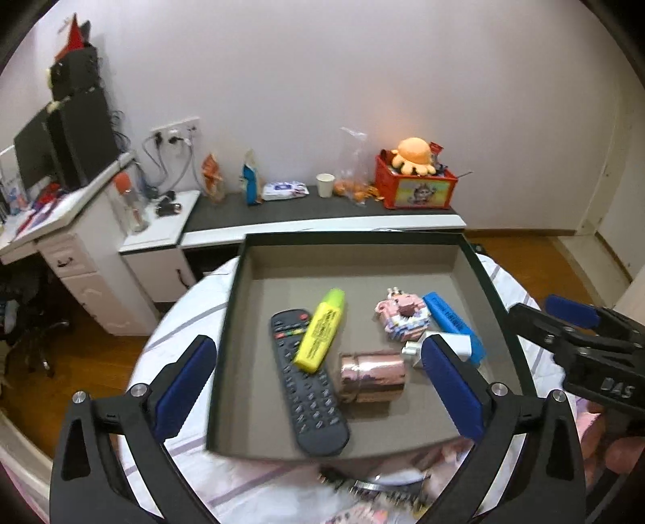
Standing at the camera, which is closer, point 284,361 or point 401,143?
point 284,361

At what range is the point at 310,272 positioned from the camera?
0.312 meters

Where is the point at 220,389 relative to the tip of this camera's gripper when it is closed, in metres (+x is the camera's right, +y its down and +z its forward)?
(-0.077, 0.065, 0.041)

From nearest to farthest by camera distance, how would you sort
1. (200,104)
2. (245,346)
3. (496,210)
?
(245,346) → (200,104) → (496,210)

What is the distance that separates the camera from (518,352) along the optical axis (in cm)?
17.3

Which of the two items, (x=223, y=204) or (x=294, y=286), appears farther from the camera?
(x=223, y=204)

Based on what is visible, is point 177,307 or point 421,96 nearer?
point 177,307

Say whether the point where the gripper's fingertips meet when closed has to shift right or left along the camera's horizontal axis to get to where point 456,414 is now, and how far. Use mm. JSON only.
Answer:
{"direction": "right", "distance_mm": 51}

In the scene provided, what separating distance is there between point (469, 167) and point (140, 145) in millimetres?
1699

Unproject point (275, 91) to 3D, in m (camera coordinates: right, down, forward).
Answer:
(-0.164, -0.696, 0.807)

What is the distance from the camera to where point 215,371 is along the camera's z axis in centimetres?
17.1

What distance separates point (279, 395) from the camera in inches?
8.22

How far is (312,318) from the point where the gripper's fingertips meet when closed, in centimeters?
12.4

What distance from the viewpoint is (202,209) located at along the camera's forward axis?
39.26 inches

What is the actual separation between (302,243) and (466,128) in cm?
122.2

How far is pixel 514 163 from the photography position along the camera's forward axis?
109.4 cm

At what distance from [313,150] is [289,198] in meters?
0.241

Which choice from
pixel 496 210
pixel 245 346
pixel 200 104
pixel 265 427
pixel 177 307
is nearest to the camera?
pixel 265 427

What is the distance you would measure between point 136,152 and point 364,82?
3.498 ft

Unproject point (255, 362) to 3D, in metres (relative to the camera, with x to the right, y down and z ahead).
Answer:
(-0.062, 0.098, 0.232)

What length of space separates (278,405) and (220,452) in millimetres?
74

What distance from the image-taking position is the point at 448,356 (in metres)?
0.086

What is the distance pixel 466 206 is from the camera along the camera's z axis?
1.322m

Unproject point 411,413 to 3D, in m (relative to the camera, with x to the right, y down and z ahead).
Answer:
(0.089, 0.139, 0.191)

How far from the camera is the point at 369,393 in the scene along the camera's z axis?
17.6 centimetres

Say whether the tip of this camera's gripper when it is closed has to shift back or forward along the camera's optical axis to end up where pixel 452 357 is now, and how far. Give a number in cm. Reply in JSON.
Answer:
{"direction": "back", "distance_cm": 4.7}

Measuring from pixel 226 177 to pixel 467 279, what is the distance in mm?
1067
